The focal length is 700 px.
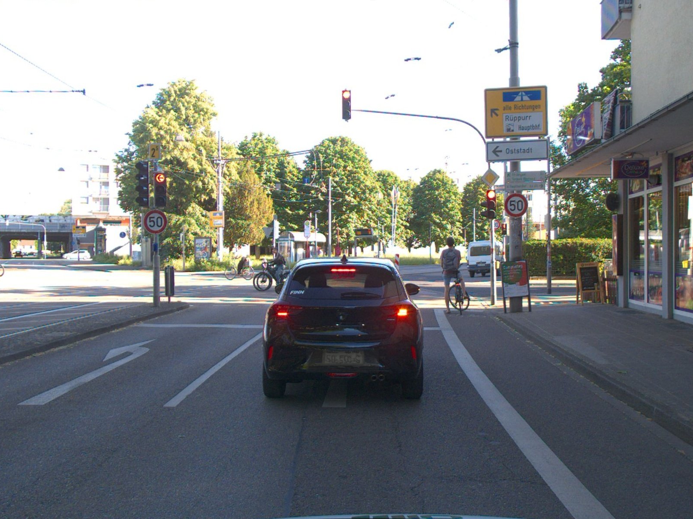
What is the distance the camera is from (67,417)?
6516 millimetres

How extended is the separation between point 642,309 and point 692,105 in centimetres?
719

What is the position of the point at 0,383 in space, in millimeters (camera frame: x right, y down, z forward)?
(-3971, 1362, 8170)

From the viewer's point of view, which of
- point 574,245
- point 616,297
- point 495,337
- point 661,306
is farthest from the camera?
point 574,245

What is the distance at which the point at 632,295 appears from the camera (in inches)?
648

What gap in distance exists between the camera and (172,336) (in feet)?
41.2

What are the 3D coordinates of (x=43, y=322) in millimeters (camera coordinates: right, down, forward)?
(-6481, 1285, 15218)

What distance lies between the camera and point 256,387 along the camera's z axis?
794 centimetres

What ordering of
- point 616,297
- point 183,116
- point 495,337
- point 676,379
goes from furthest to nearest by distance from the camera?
1. point 183,116
2. point 616,297
3. point 495,337
4. point 676,379

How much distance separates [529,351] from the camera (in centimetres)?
1070

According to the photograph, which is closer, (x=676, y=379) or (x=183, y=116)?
(x=676, y=379)

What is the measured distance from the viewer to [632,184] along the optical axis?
53.7 ft

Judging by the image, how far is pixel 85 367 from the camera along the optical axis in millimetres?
9296

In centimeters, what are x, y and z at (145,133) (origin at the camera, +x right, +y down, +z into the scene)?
(-1632, -980, 5738)

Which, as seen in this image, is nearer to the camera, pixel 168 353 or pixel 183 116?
pixel 168 353

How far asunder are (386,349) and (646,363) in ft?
12.3

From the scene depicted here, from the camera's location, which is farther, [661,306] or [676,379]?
[661,306]

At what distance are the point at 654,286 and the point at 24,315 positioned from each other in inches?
566

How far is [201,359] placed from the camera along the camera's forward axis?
10.00 meters

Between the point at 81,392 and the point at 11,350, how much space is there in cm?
295

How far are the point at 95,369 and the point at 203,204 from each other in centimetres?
5873

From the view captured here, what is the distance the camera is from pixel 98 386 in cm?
784

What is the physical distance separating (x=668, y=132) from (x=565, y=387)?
18.4ft
